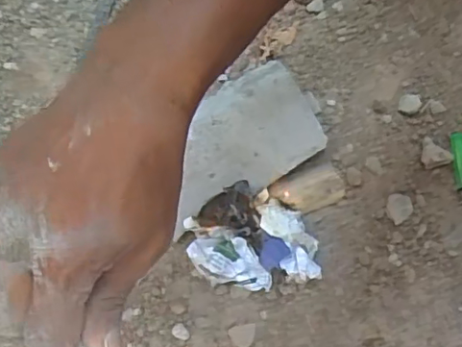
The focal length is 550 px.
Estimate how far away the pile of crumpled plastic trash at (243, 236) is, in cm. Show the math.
Edges: (186, 248), (318, 248)
True size ≈ 13.4 cm
Size in the image = 318 − 186 = 132 px
Depth = focal length × true size ÷ size in the image = 550 × 13.4 ÷ 132 = 55.8 cm
